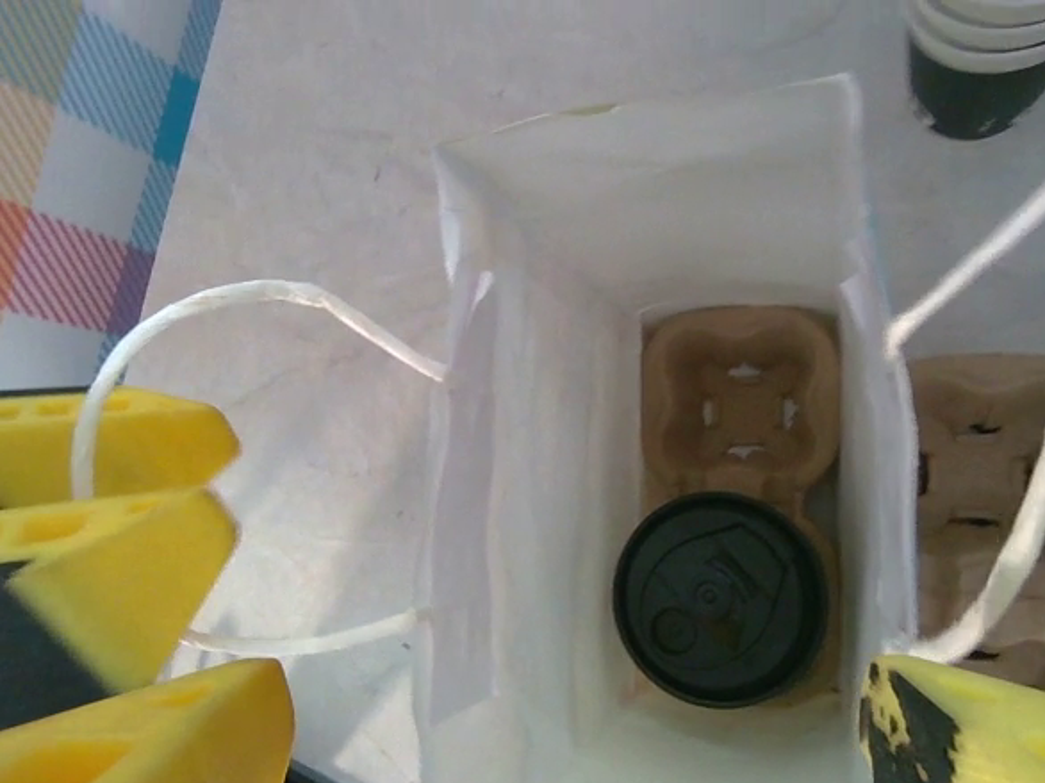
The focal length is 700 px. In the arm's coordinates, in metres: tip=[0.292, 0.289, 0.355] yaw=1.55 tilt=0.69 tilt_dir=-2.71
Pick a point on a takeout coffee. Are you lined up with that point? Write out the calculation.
Takeout coffee: at (723, 600)
Going straight down, the gripper lands at: (742, 588)
Error right in the picture ≈ -0.008 m
Error up in the picture ≈ -0.005 m
Picture right, in the arm's axes = (cos(yaw), sin(yaw)) = (cos(1.55), sin(1.55)) = (0.021, 1.000)
Picture up, in the arm's axes = (-sin(yaw), cos(yaw)) = (-1.000, 0.021)
Move = error right × picture right + error up × picture up = -0.008 × (0.021, 1.000) + (-0.005) × (-1.000, 0.021) = (0.005, -0.008) m
New position = tip + move = (0.292, 0.289) + (0.005, -0.008) = (0.297, 0.281) m
Length of the move = √(0.005² + (-0.008)²) = 0.009 m
Lined up (within 0.02 m)? 0.009 < 0.02, so yes
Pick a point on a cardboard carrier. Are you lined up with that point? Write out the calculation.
Cardboard carrier: at (740, 382)
Going straight down, the gripper lands at: (742, 588)
Error right in the picture ≈ -0.010 m
Error up in the picture ≈ 0.112 m
Picture right, in the arm's axes = (cos(yaw), sin(yaw)) = (cos(1.55), sin(1.55)) = (0.021, 1.000)
Picture up, in the arm's axes = (-sin(yaw), cos(yaw)) = (-1.000, 0.021)
Move = error right × picture right + error up × picture up = -0.010 × (0.021, 1.000) + 0.112 × (-1.000, 0.021) = (-0.112, -0.008) m
New position = tip + move = (0.292, 0.289) + (-0.112, -0.008) = (0.180, 0.281) m
Length of the move = √((-0.112)² + (-0.008)²) = 0.112 m
Lined up (within 0.02 m)? 0.112 ≥ 0.02, so no
